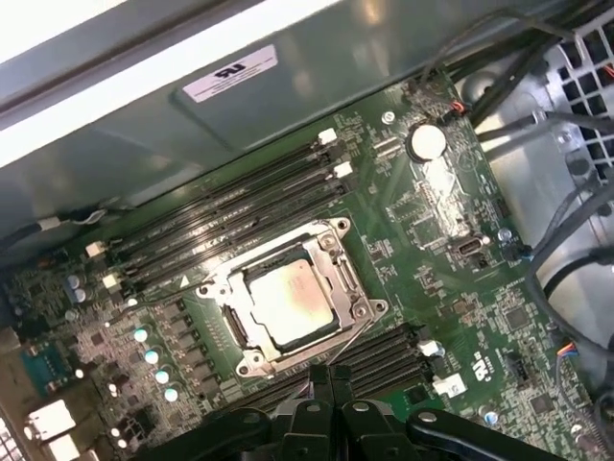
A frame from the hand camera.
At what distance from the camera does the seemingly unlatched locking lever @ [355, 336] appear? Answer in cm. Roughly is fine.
23cm

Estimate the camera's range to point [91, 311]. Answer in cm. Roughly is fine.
24cm

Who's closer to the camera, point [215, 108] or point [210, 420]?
Point [215, 108]

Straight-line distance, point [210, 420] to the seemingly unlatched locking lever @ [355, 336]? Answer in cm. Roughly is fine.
11cm

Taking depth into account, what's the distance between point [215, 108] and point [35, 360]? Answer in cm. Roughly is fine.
20cm

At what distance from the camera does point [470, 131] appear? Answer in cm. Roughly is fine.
23cm

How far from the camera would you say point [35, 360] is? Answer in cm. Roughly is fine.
23cm

